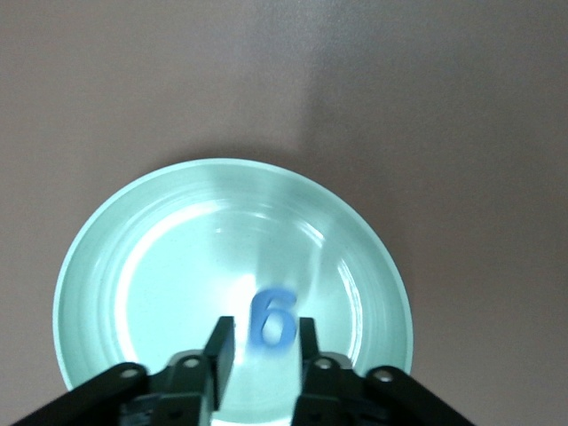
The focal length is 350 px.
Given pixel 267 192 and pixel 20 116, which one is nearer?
pixel 267 192

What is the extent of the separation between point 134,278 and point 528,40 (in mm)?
259

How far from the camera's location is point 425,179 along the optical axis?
0.19 meters

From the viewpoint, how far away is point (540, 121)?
0.608 feet

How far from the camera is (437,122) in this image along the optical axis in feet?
0.62

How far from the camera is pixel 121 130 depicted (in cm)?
20.4

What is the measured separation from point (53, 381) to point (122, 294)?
0.09 m

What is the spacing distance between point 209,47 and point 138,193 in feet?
0.30

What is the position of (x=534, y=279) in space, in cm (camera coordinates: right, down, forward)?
(14.4, 3.6, 19.7)

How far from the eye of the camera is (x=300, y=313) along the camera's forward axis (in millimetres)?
204

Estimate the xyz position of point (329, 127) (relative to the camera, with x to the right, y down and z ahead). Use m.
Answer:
(0.024, -0.050, 0.194)

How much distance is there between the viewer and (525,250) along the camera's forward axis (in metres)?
0.20

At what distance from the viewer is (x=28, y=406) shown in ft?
0.77

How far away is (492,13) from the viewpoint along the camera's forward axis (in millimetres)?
180

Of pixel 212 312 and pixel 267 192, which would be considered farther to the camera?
pixel 212 312

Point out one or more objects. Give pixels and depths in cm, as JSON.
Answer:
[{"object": "green plate", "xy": [106, 266], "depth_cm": 20.5}]

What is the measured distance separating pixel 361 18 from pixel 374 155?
2.92 inches
